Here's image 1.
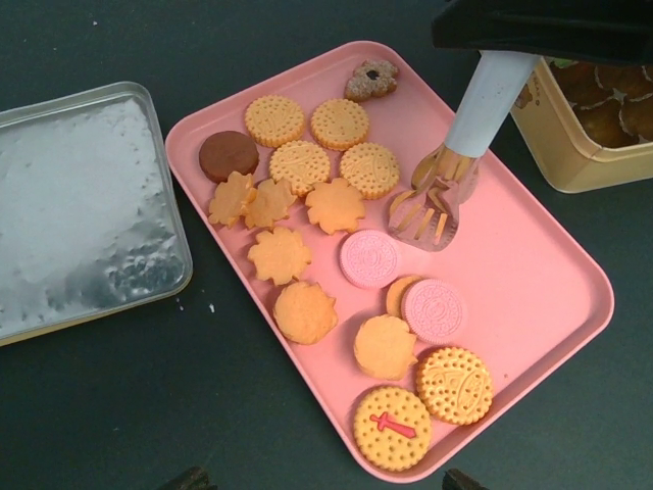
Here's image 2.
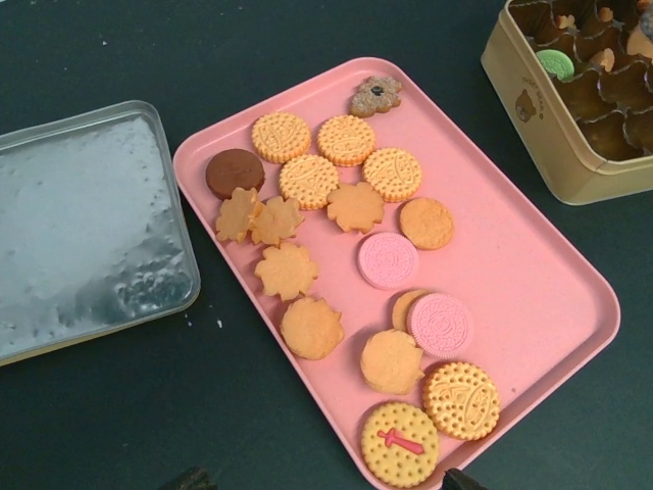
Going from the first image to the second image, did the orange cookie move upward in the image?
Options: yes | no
yes
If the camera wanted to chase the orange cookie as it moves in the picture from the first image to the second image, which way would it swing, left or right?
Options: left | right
left
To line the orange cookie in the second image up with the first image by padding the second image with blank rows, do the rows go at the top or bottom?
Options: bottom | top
top
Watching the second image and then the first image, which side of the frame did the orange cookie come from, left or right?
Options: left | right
left
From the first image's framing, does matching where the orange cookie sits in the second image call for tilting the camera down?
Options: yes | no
yes
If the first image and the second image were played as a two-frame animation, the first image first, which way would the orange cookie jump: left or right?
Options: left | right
left
